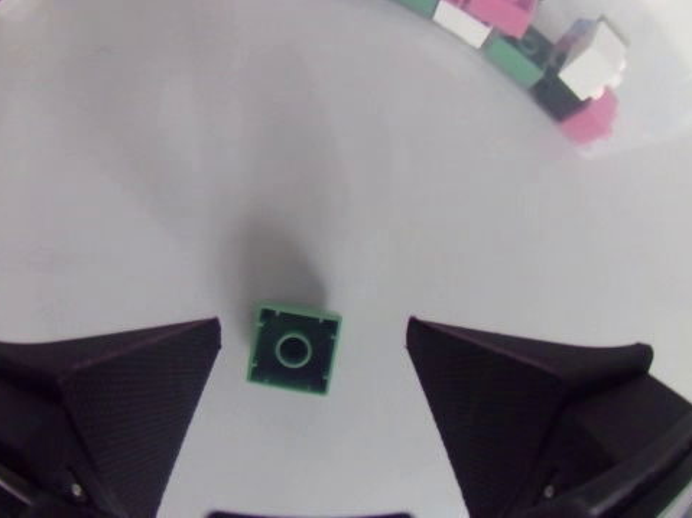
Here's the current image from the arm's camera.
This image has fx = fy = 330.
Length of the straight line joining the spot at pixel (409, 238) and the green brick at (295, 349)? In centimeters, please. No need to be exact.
Approx. 7cm.
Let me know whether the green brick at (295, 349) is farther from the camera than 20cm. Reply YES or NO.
NO.
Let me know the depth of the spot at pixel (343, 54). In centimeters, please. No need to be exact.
Approx. 15cm.
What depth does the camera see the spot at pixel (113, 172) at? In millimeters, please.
Approx. 134mm.
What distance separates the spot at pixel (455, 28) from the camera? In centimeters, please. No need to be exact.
Approx. 14cm.
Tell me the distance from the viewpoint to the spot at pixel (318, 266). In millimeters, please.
Approx. 141mm.
